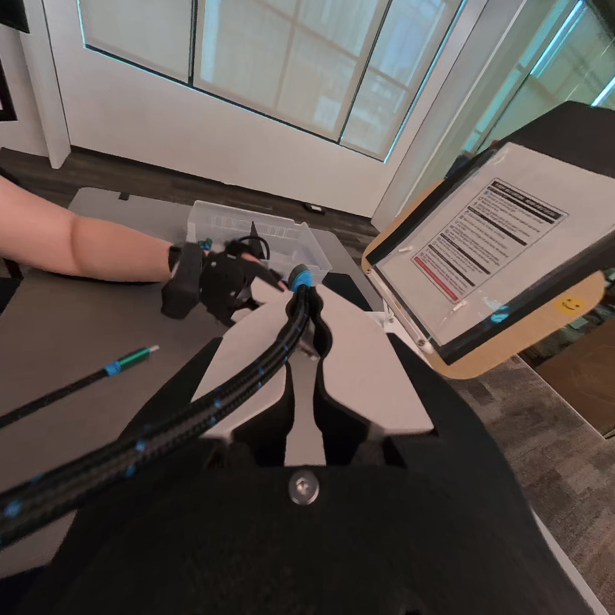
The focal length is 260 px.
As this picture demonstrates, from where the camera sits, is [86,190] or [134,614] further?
[86,190]

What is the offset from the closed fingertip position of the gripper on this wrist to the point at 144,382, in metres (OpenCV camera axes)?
(-0.228, 0.113, 0.218)

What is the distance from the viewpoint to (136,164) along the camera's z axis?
8.036 ft

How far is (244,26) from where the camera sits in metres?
2.106

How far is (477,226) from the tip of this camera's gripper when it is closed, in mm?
415

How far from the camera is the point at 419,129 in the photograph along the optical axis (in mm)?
3076

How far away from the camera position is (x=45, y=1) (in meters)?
1.692

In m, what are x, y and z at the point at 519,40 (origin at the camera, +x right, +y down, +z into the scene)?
(2.027, -2.560, 2.472)

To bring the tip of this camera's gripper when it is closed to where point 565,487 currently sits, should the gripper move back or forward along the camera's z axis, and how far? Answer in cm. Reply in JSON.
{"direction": "forward", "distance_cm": 127.7}

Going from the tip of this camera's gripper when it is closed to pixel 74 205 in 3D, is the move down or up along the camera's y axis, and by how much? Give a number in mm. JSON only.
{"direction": "up", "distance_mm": 223}

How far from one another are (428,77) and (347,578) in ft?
12.762

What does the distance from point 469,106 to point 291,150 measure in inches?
79.27

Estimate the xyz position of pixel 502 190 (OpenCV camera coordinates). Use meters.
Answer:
(0.308, -0.185, 0.407)

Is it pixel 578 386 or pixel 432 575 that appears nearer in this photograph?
pixel 432 575

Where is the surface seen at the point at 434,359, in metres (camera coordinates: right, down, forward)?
(0.204, 0.083, 0.415)

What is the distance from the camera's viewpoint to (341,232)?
3091 millimetres

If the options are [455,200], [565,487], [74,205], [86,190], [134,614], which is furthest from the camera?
[565,487]

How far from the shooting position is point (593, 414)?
6.292ft

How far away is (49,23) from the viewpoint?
1.753 meters

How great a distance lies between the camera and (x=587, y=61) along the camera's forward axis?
3.251m

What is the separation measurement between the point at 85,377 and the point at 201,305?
20.7 centimetres

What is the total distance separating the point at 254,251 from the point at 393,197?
11.017 feet

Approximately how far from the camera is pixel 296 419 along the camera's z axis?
0.402 m

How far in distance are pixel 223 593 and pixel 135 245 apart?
1.523 ft

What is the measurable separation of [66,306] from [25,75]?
2.550 metres

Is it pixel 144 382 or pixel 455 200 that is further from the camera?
pixel 455 200

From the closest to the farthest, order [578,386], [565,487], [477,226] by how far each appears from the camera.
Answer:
[477,226]
[565,487]
[578,386]
